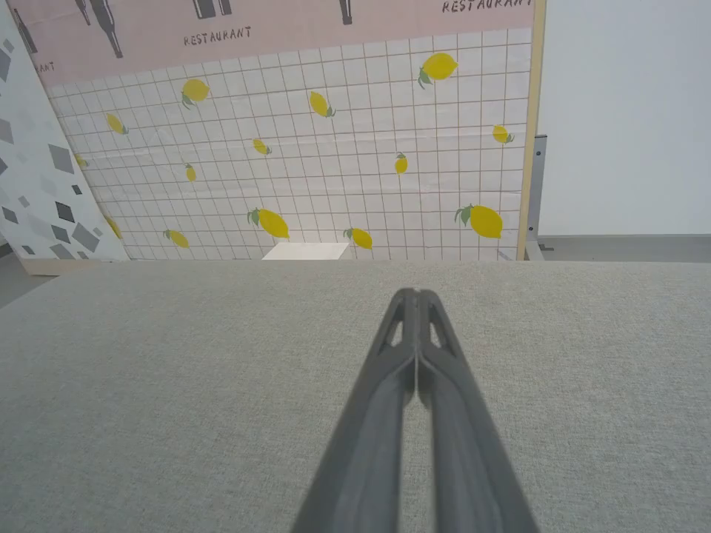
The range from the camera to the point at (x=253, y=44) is 837mm.
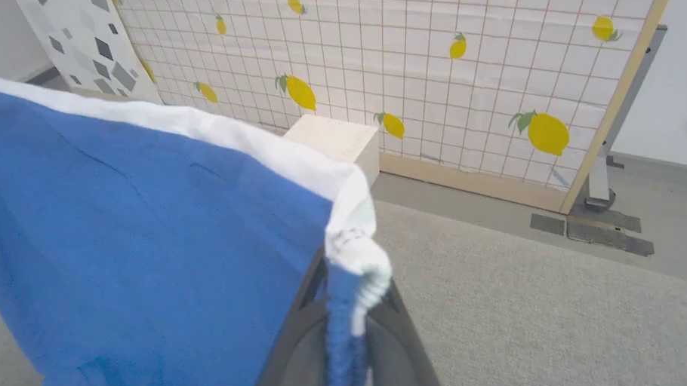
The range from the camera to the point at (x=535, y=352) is 291mm.
